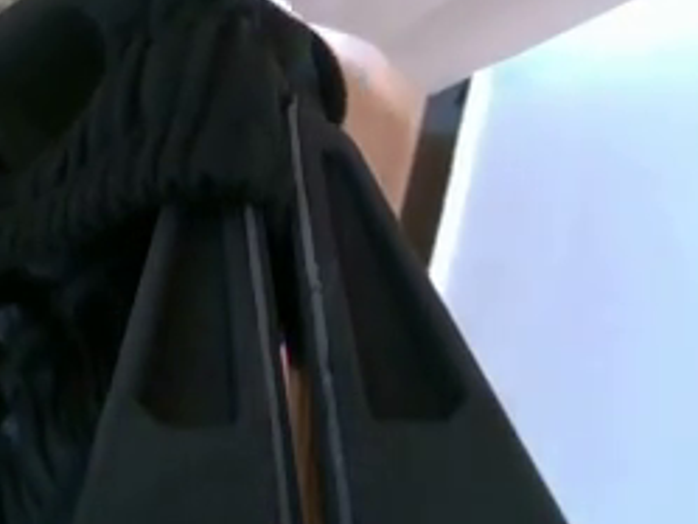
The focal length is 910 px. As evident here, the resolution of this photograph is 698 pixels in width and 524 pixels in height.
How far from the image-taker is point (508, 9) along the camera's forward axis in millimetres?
969

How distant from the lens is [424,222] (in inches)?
42.63

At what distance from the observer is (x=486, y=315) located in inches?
36.92

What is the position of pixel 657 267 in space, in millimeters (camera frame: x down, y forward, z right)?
(2, 778, 241)

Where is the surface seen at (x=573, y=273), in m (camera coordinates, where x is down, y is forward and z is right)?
(0.008, 0.855, 0.194)

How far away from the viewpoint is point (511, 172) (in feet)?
3.230

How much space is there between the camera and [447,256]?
3.377 ft

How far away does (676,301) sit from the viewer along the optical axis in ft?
2.458

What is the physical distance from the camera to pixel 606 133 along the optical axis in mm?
884

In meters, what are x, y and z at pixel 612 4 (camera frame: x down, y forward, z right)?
(-0.250, 0.907, 0.250)

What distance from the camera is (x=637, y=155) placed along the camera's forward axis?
0.839 meters

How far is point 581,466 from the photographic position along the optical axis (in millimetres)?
768
